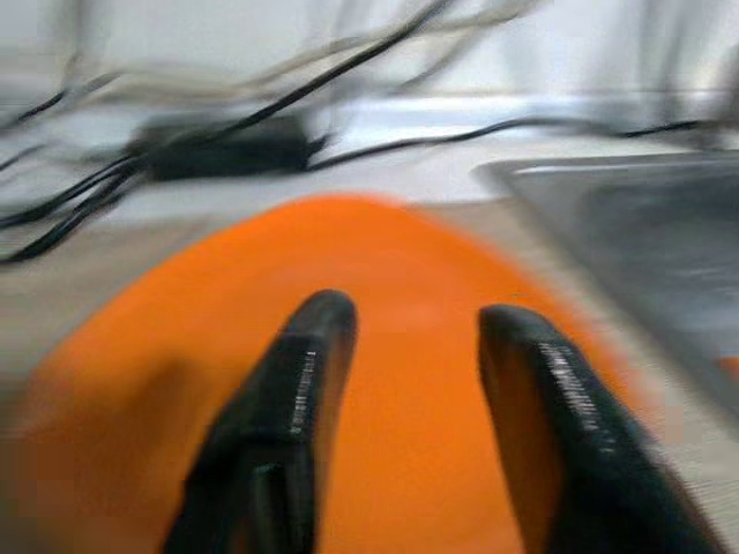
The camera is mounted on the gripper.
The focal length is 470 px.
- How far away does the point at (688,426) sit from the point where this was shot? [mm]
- It's roughly 197mm from the lens.
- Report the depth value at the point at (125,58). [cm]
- Maybe 34.2cm.
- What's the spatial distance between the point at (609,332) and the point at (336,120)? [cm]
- 26.0cm or so.
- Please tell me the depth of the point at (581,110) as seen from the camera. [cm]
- The camera is 45.2cm from the point at (581,110).
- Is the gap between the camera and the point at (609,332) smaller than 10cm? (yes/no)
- no
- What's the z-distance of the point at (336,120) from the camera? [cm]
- Its depth is about 37.9cm.
